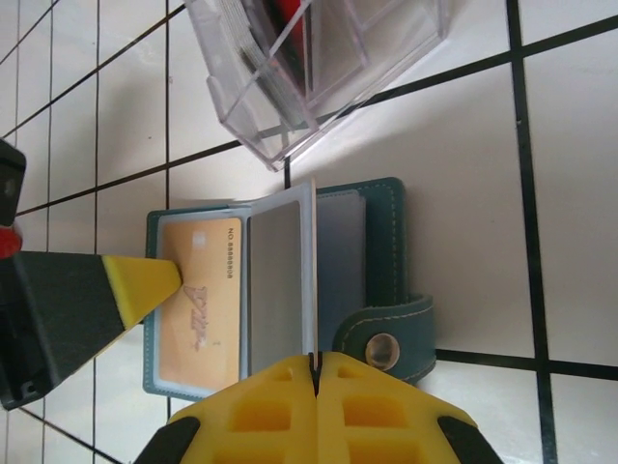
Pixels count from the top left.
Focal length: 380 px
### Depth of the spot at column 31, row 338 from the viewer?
0.162 meters.

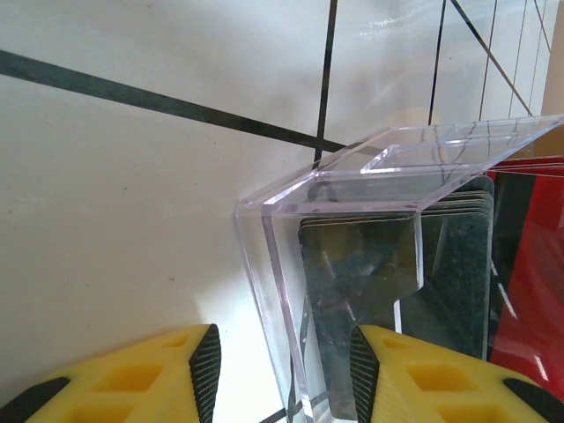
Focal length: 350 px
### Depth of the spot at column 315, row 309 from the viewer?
0.120 meters.

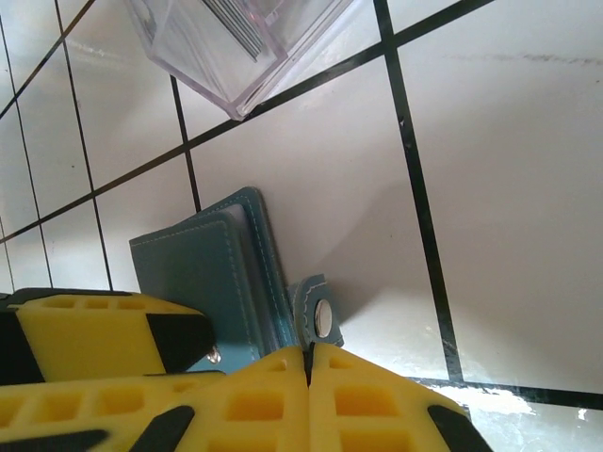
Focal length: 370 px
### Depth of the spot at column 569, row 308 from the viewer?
0.087 meters.

